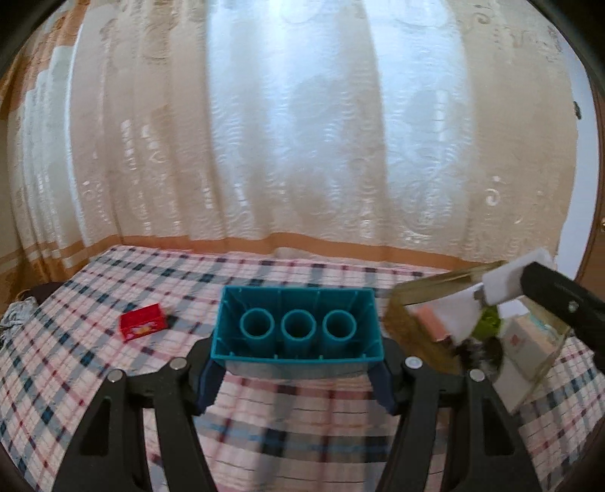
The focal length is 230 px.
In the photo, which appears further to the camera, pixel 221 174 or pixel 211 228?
pixel 211 228

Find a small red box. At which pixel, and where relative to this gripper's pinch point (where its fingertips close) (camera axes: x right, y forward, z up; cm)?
(143, 323), offset (-18.4, 9.6, -4.2)

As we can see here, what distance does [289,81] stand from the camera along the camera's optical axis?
28.6 cm

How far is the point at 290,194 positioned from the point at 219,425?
338 mm

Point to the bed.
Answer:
(95, 333)

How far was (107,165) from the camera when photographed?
1.182 feet

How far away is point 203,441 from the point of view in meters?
0.136

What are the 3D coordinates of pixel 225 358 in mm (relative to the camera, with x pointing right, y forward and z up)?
(-25, 73, -35)

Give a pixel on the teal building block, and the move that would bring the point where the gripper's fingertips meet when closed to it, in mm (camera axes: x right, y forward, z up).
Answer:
(299,329), offset (2, -40, 6)

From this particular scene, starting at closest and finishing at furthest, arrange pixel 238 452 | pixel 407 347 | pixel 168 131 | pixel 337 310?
pixel 337 310, pixel 238 452, pixel 407 347, pixel 168 131

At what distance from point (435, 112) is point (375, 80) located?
0.321ft

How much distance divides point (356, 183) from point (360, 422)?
300 mm

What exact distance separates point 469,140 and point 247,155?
1.125 ft

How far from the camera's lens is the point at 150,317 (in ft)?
0.776

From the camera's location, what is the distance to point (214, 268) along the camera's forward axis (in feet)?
1.239

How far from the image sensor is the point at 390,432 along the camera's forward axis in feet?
0.469

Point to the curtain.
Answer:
[303, 133]

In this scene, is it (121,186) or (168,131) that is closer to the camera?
(168,131)

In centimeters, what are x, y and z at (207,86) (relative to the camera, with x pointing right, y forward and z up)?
(-13.5, 26.2, 26.4)

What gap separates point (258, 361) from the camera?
73mm

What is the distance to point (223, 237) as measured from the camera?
0.409 metres
